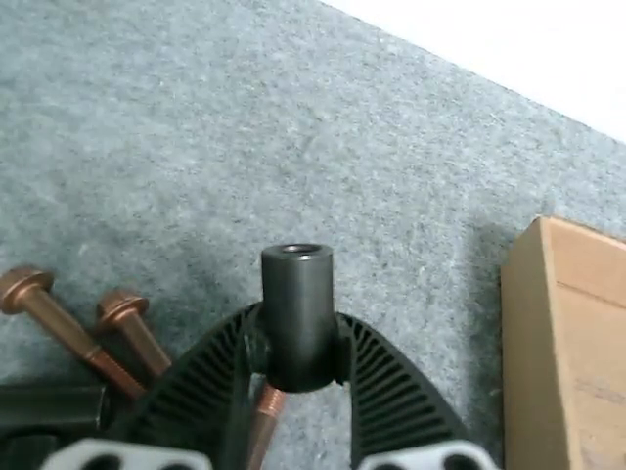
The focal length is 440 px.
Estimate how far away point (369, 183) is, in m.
0.264
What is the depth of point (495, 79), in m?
0.389
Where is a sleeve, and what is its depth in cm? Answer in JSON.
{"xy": [296, 314], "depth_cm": 11.1}
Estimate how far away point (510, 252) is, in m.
0.238
